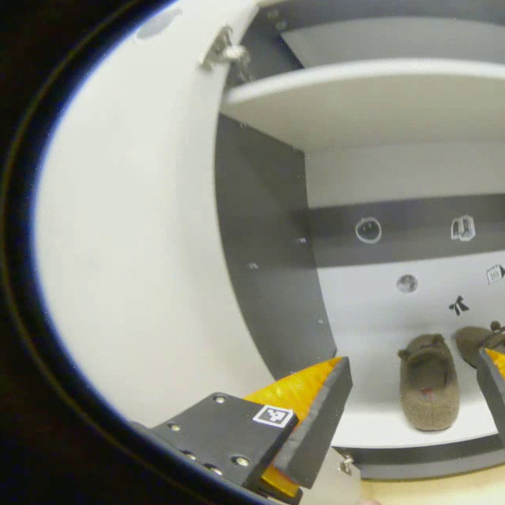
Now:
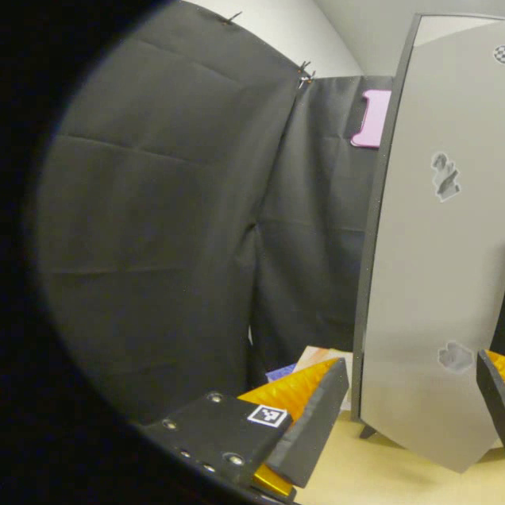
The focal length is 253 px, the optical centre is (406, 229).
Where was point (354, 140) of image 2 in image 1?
hidden
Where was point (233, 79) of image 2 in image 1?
out of view
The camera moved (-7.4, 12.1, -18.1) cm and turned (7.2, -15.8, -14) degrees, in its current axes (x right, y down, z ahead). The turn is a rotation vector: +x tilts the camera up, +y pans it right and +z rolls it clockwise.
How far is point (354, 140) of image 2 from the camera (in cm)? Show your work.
Match in image 1: hidden, so can't triangulate
Estimated depth ≈ 103.2 cm
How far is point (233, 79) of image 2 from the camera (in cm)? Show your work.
Match in image 1: out of view, so can't triangulate
Estimated depth ≈ 68.1 cm
